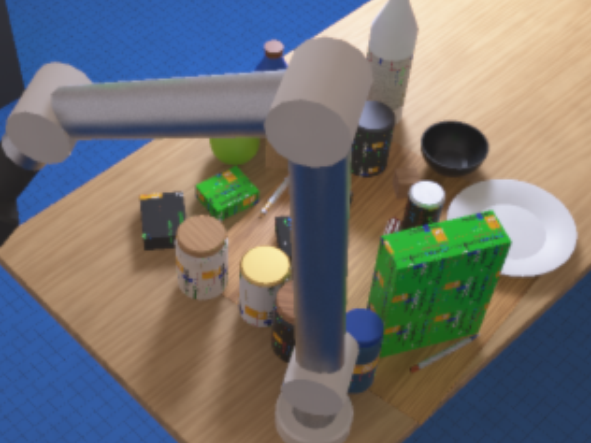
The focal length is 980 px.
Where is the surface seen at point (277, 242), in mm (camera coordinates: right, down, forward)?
(-28, 32, 1549)

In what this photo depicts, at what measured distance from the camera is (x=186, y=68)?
2.88 m

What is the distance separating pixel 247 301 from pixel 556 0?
38.58 inches

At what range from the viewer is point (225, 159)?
5.344ft

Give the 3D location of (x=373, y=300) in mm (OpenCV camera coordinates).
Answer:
(109, 111, 1386)

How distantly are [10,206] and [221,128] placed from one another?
385 mm

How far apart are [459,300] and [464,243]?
4.31 inches

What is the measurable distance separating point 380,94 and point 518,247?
0.35 m

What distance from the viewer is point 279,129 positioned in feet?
2.93

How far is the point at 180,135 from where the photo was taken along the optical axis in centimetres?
100.6

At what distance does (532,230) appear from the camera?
1595 millimetres

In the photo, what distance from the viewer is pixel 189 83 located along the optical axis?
3.229ft

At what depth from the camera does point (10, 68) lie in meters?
2.67

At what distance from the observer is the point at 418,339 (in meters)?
1.42

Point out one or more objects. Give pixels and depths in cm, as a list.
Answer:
- plate (524, 221): 160.8 cm
- bowl (453, 148): 170.2 cm
- box (227, 193): 158.5 cm
